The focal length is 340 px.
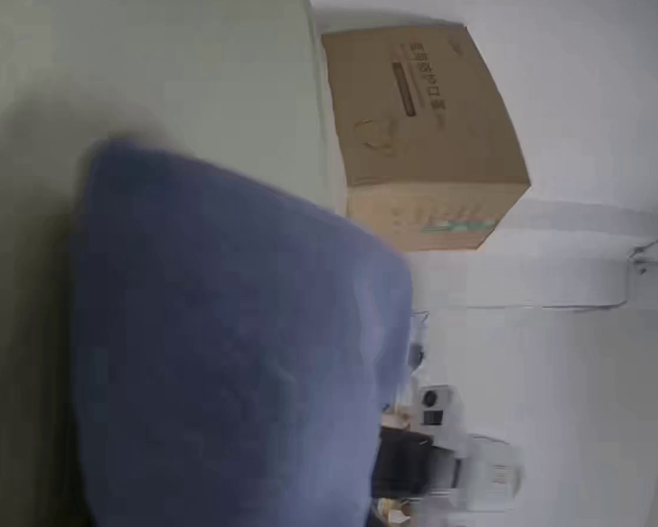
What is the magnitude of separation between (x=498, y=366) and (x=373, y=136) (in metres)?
2.876

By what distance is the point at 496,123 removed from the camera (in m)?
0.827

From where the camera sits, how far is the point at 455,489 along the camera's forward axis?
223 mm

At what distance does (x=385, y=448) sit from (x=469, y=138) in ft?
2.723

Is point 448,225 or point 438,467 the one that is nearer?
point 438,467

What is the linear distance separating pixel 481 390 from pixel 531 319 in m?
0.866

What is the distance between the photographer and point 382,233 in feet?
3.593

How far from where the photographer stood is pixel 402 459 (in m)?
0.212

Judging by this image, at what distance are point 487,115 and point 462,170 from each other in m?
0.213

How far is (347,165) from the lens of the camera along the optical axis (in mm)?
839

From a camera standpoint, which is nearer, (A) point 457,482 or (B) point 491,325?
(A) point 457,482

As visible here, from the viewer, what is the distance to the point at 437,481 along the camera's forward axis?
0.211 m

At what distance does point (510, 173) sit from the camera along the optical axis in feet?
2.573

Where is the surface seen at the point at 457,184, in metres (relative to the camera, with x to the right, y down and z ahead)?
(0.319, -0.200, 0.799)

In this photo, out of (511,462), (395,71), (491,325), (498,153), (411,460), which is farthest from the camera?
(491,325)

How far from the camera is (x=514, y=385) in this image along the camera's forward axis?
2.866 m

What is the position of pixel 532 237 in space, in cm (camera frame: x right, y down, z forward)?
(167.8, -27.5, 251.6)

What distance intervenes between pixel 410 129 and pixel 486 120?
0.223m

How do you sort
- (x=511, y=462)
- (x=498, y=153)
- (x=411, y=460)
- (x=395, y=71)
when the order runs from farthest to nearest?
(x=395, y=71)
(x=498, y=153)
(x=511, y=462)
(x=411, y=460)

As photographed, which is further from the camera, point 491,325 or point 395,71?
point 491,325

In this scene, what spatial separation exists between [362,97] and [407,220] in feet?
1.219

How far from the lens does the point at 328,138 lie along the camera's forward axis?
422mm

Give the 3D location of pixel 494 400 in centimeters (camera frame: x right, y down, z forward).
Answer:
(165.2, 118.5, 284.4)
